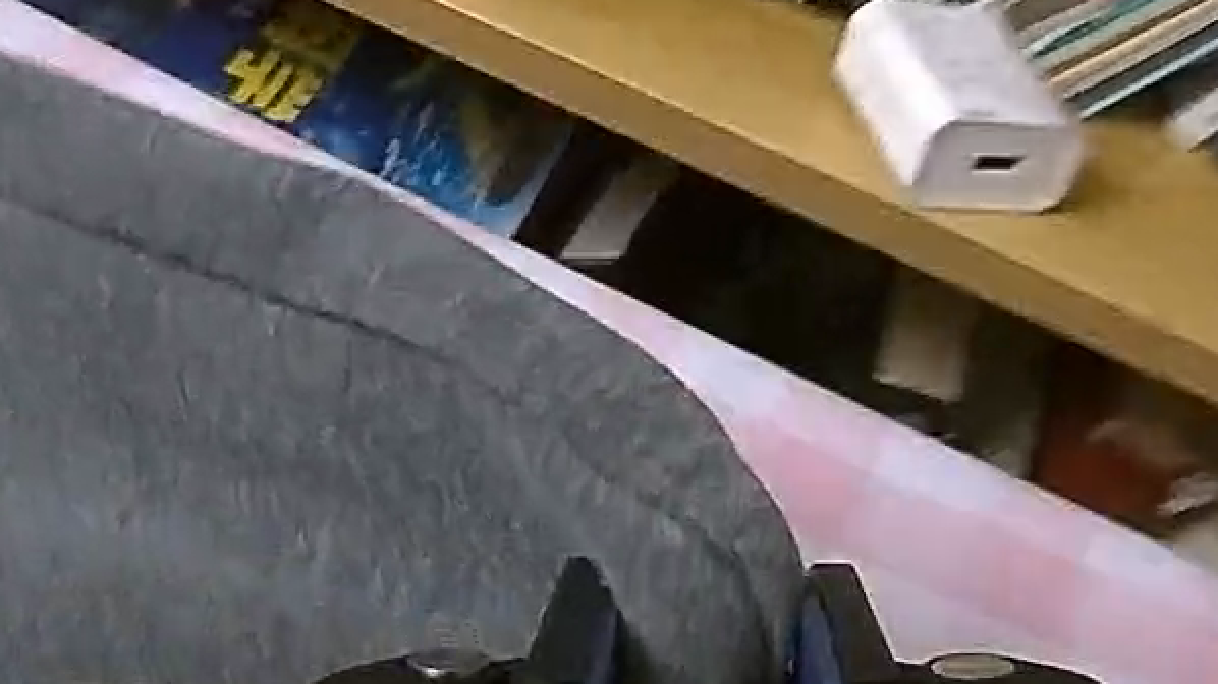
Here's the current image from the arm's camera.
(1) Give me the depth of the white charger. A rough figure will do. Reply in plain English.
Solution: 33 cm, roughly.
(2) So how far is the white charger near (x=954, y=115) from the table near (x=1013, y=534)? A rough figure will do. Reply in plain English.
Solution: approx 9 cm
